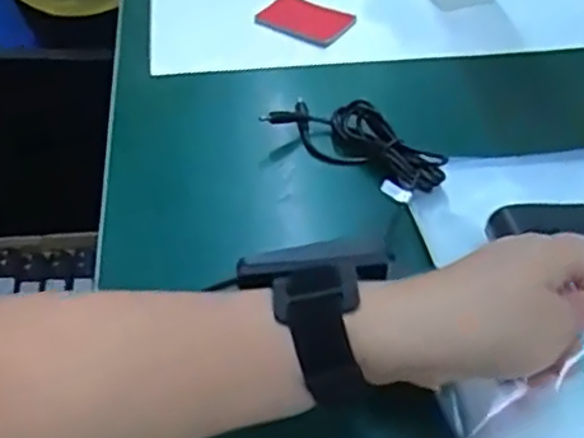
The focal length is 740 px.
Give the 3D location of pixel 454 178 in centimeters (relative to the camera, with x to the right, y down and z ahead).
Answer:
(10.5, -2.6, 47.1)

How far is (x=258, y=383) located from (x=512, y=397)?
114mm

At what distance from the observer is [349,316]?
11.39 inches

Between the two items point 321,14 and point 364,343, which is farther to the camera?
point 321,14

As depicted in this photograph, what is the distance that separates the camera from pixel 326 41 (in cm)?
59.3

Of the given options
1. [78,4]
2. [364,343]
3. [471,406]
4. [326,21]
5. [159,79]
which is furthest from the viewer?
[78,4]

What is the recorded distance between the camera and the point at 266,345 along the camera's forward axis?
0.967 feet

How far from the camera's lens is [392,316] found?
292 millimetres

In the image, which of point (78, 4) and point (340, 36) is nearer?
point (340, 36)

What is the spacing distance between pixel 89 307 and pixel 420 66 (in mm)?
371

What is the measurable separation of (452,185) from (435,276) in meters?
0.17

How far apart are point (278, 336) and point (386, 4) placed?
0.41m

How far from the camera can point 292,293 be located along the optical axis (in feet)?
0.99

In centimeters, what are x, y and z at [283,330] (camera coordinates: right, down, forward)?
(-0.4, 4.4, 29.4)

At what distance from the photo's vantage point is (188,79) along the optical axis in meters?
0.56

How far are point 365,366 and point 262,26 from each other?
393 millimetres

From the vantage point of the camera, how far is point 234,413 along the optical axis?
30.6 centimetres

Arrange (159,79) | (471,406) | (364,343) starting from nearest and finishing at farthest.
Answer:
(364,343) → (471,406) → (159,79)

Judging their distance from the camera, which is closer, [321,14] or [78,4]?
[321,14]

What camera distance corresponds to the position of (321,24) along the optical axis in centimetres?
61.4

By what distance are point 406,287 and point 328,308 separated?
34 millimetres

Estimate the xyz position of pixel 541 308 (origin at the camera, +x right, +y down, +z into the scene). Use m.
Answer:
(0.101, 0.036, 0.296)

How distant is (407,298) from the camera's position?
0.30 m
